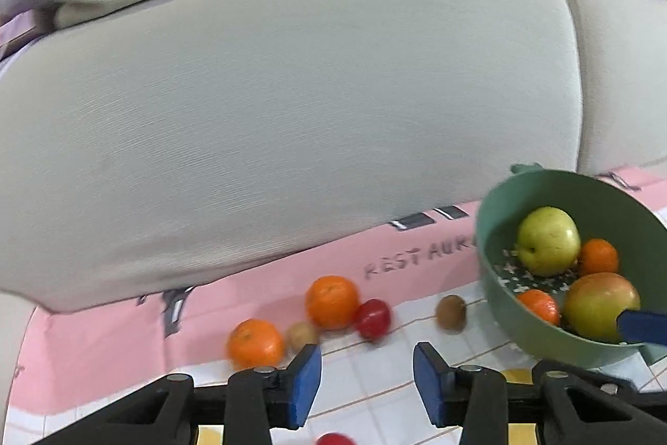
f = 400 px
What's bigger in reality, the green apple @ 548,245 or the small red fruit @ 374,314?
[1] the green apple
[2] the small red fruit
1
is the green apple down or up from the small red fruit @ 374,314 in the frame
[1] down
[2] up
2
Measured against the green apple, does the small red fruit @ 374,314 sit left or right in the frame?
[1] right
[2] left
2
